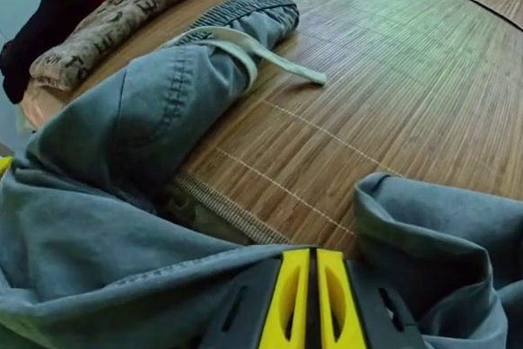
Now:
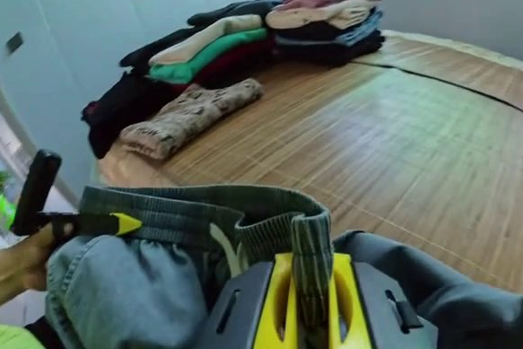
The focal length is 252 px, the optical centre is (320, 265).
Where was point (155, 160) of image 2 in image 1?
[63, 91]
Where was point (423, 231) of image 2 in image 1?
[439, 177]
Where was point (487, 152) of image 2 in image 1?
[504, 78]
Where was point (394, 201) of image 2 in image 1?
[393, 130]
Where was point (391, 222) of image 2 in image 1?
[391, 164]
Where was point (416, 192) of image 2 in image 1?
[423, 119]
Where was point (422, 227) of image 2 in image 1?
[436, 172]
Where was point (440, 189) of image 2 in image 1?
[454, 119]
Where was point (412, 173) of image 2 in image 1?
[415, 90]
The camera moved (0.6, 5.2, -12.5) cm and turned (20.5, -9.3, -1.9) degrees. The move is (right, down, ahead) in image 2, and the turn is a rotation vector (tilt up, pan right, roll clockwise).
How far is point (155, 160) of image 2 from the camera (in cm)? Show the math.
In image 1: (63, 91)
Lens distortion: too large to triangulate
Depth by eye ≈ 55.7 cm
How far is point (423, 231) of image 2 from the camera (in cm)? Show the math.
In image 1: (439, 177)
Lens distortion: too large to triangulate
Depth by eye ≈ 35.3 cm
